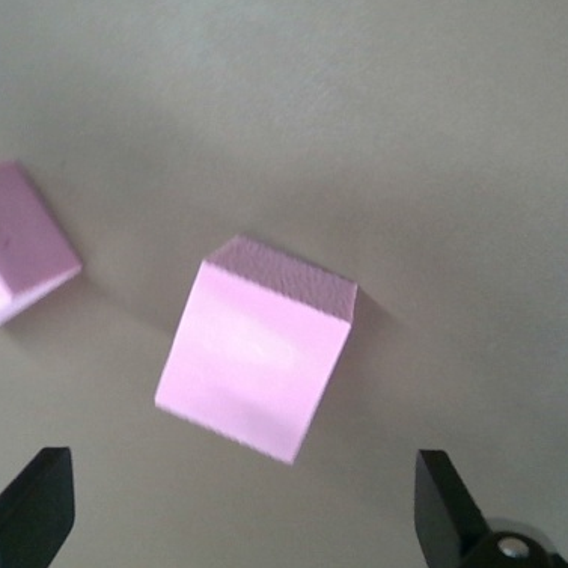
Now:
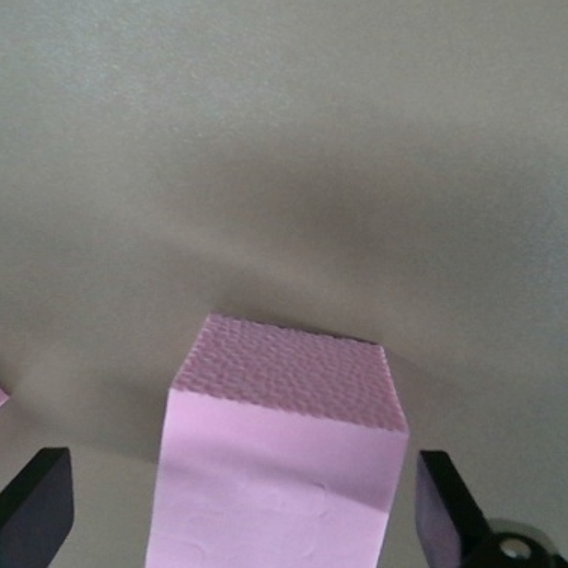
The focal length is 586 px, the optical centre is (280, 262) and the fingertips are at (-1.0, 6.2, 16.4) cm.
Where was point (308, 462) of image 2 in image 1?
[282, 331]
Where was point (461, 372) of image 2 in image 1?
[411, 316]
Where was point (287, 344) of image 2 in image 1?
[288, 264]
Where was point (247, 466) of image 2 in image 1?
[241, 326]
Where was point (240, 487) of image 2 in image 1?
[234, 339]
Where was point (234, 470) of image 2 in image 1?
[232, 327]
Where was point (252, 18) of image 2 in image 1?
[311, 29]
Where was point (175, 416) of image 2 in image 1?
[201, 281]
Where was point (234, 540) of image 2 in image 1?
[222, 374]
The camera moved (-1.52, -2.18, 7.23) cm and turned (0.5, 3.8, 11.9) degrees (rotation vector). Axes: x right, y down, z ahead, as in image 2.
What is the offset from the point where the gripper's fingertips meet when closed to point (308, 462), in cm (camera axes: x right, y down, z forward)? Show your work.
Match in image 1: (282, 331)
Lens distortion: small
Without the rotation = (282, 331) rotated by (-0.5, -3.8, -11.9) degrees = (258, 338)
Shift in y = 338 - 462 = -124 px
Pixels from centre = 338 - 262 = 76 px
Depth = (focal length × move down - pixels from centre × move ahead) / shift = (586 × (-2.18) - 76 × 7.23) / (-124) = (-1277.48 - 549.48) / (-124) = -1826.96 / (-124) = 14.7 cm
Right of the camera = (x - centre x) × depth / focal length = (308 - 280) × 14.7 / 586 = 0.7 cm
Down from the camera = (y - centre y) × depth / focal length = (462 - 262) × 14.7 / 586 = 5.0 cm
From the fingertips = (right, down, depth) - fingertips = (0.7, 5.0, 14.7) - (-1.0, 6.2, 16.4) = (1.7, -1.2, -1.7) cm
Would closing now pinch that exact spot? maybe
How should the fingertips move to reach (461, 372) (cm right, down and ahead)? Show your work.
Match in image 1: (411, 316)
Lens distortion: small
Without the rotation = (411, 316) rotated by (-0.5, -3.8, -11.9) degrees = (380, 297)
Shift in x = 380 - 461 = -81 px
Pixels from centre = 380 - 280 = 100 px
Depth = (focal length × move right - pixels from centre × move ahead) / shift = (586 × (-1.52) - 100 × 7.23) / (-81) = (-890.72 - 723) / (-81) = -1613.72 / (-81) = 19.9 cm
Right of the camera = (x - centre x) × depth / focal length = (461 - 280) × 19.9 / 586 = 6.1 cm
Down from the camera = (y - centre y) × depth / focal length = (372 - 262) × 19.9 / 586 = 3.7 cm
From the fingertips = (right, down, depth) - fingertips = (6.1, 3.7, 19.9) - (-1.0, 6.2, 16.4) = (7.1, -2.5, 3.5) cm
Would closing now pinch that exact spot? no
